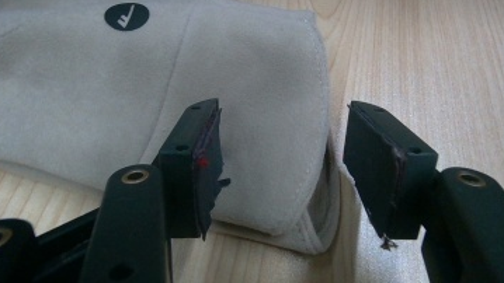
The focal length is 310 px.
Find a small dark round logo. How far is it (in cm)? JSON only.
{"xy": [128, 14], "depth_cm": 12.7}
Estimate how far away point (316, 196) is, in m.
0.10
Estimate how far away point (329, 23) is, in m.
0.15
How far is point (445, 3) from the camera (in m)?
0.15
